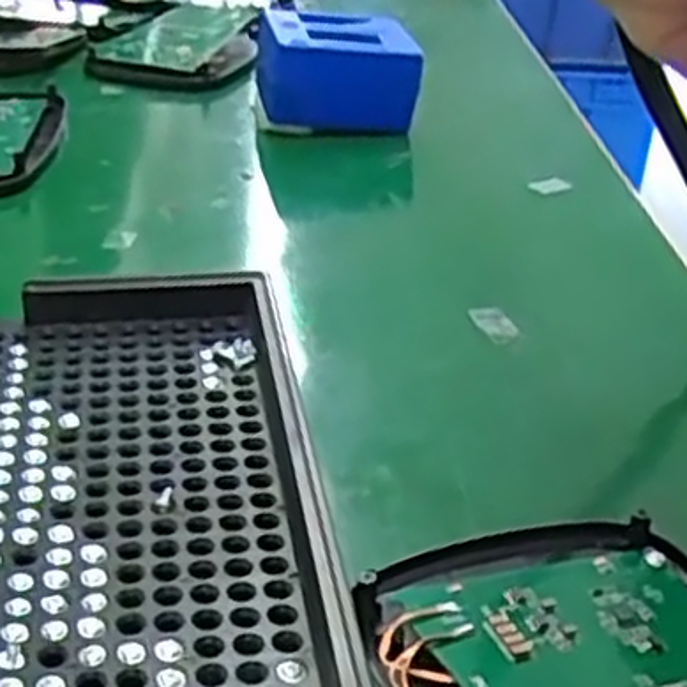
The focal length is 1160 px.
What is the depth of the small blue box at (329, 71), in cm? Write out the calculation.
Edge pixels: (255, 71), (423, 71)
Real size ~ 6.2 cm
Apparent size = 423 - 255 = 168 px
Depth = focal length * real size / apparent size = 1160 * 6.2 / 168 = 42.8 cm
